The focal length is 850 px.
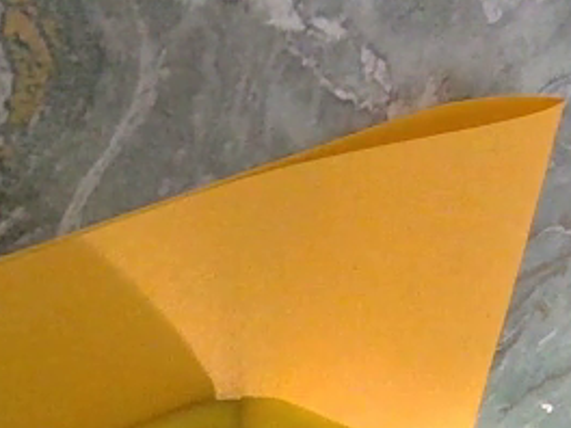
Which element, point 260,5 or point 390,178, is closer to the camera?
point 260,5

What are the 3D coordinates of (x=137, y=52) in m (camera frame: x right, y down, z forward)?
(-0.012, -0.013, 0.065)

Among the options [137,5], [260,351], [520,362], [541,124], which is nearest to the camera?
[137,5]

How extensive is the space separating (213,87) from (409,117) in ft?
0.106

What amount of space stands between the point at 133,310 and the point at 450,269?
5.2 centimetres

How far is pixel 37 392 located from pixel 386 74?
4.8cm

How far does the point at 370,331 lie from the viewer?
106 mm

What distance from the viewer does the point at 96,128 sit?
6.6 cm

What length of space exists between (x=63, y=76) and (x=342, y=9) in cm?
3.1

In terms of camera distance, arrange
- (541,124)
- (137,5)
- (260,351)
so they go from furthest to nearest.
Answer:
(541,124), (260,351), (137,5)

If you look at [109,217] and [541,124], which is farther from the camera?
[541,124]

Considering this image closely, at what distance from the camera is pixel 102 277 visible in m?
0.071

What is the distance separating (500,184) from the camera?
116 millimetres

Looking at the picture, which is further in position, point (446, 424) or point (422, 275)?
point (446, 424)

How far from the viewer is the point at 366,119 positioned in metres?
0.092

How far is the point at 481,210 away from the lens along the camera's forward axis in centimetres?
11.4

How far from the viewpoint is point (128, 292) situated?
0.074 meters

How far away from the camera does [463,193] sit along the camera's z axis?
4.30 inches

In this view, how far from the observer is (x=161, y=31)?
6.6cm

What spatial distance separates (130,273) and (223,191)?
0.038 feet

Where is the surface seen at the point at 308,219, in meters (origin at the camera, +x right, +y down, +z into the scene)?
(0.002, 0.000, 0.089)

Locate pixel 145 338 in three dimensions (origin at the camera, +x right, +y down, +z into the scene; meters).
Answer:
(-0.013, 0.011, 0.078)
